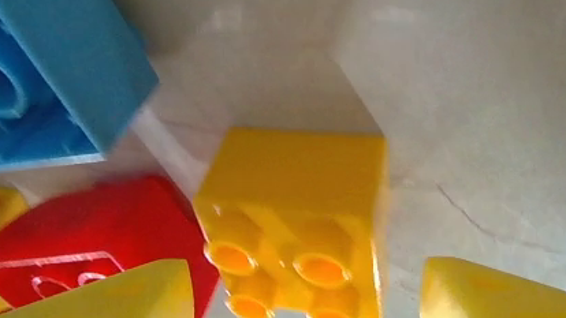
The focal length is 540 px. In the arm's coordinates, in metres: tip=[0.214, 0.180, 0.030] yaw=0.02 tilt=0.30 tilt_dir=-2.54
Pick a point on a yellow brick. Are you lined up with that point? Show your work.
Yellow brick: pixel (297, 213)
Going straight down, the gripper lands at: (306, 280)
Gap right in the image ≈ -0.003 m
Gap up in the image ≈ 0.015 m
Image right, in the arm's axes = (cos(yaw), sin(yaw)) = (cos(0.02), sin(0.02)) = (1.000, 0.020)
Image up, in the arm's axes = (-sin(yaw), cos(yaw)) = (-0.020, 1.000)
Move = gap right * image right + gap up * image up = -0.003 * (1.000, 0.020) + 0.015 * (-0.020, 1.000) = (-0.003, 0.015) m
New position = tip + move = (0.214, 0.180) + (-0.003, 0.015) = (0.211, 0.195) m
Distance to move = sqrt((-0.003)^2 + 0.015^2) = 0.015 m
Lined up (within 0.02 m)? 0.015 < 0.02, so yes
